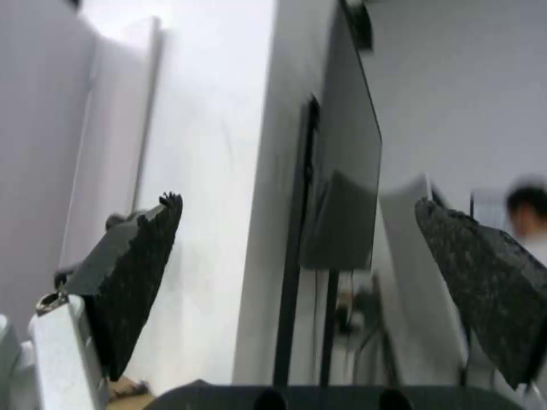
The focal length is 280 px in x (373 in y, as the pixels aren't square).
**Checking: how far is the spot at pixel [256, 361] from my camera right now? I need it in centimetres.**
Estimated at 89.0 cm.

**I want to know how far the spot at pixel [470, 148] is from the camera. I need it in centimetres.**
I'd estimate 249.3 cm.

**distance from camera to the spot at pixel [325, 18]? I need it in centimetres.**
I'd estimate 118.7 cm.

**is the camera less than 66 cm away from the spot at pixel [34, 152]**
No

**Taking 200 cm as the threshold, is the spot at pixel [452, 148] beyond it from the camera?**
Yes

